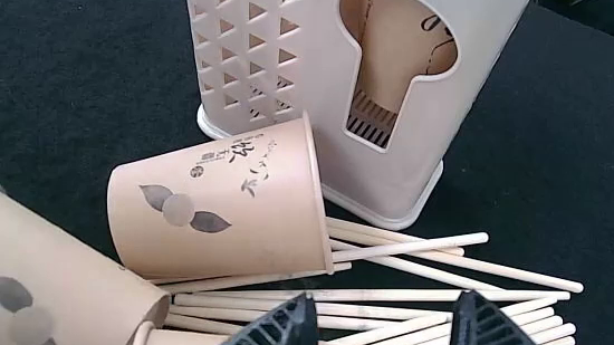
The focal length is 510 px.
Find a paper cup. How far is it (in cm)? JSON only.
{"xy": [231, 205], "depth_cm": 19.6}
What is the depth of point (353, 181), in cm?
25.1
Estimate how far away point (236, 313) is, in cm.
22.8
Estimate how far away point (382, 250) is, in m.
0.248
